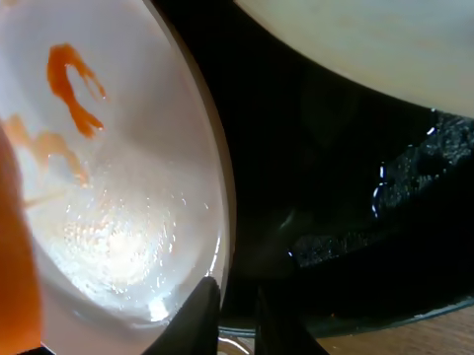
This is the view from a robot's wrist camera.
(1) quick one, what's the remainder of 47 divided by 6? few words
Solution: The remainder is 5
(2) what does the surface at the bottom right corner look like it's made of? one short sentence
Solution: It looks like it's made of wood.
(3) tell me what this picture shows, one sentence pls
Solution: A close-up of a glossy white dish with orange smears next to a wet black container, with another pale dish at the top right, a blurry orange object at the left and dark gripper fingers at the bottom edge.
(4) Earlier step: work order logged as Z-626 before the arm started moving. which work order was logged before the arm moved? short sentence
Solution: The work order logged was Z-626.
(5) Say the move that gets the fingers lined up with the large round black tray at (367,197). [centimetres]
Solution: right 4.0cm and up 2.6cm
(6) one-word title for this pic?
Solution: Dishes
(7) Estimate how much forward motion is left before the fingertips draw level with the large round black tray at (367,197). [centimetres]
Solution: 1.2cm
